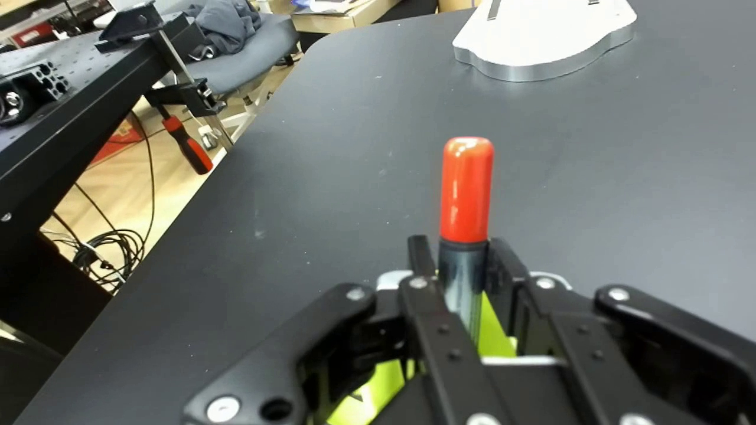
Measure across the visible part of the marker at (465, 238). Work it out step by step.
True span ≈ 1.7 cm
Edge pixels: (440, 237), (487, 240)
Apparent span = √((487 - 440)² + (240 - 237)²) = 47 px
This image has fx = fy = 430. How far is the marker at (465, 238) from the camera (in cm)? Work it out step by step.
Distance from the camera = focal length · true span / apparent span = 430 · 1.7 / 47 = 15.6 cm
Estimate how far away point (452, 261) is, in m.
0.16
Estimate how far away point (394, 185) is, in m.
0.39
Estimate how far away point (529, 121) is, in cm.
40.0
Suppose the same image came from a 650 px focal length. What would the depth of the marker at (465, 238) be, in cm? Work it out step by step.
Distance from the camera = focal length · true span / apparent span = 650 · 1.7 / 47 = 23.5 cm
